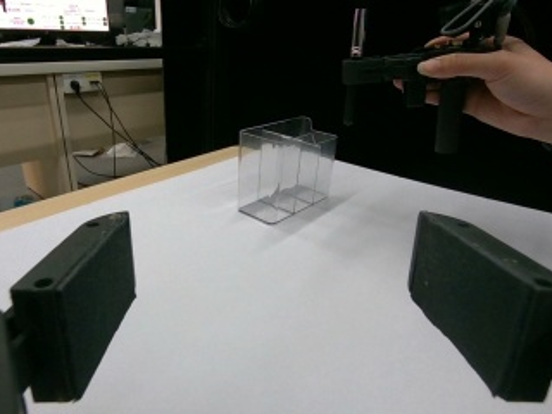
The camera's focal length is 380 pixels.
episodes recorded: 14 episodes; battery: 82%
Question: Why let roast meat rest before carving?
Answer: Resting helps the meat keep more of its juices when it's cut.

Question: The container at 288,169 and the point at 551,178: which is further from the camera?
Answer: Farther: the point at 551,178

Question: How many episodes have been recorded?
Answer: 14 episodes have been recorded.

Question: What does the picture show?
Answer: A clear plastic container with compartments stands on a white tabletop between two dark gripper jaws, while a hand holds a black device at the upper right.

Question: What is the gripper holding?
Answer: The gripper is open and isn't holding anything.

